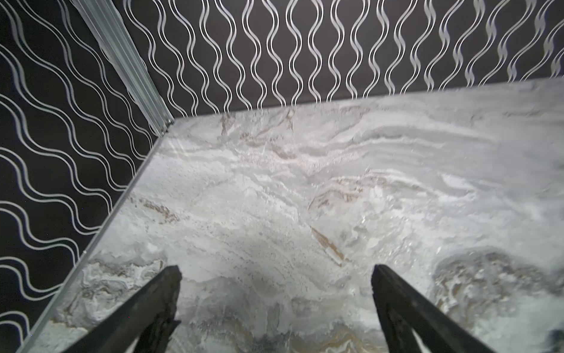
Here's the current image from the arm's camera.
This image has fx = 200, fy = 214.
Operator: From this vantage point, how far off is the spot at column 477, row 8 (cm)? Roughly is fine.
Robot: 35 centimeters
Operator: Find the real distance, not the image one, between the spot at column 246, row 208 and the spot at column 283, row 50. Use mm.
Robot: 308 millimeters
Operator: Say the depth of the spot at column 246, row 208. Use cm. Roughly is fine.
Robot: 27 centimeters
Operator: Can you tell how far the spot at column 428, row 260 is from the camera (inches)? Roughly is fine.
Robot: 8 inches
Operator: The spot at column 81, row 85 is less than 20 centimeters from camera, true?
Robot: Nope
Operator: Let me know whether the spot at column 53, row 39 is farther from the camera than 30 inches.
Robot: Nope
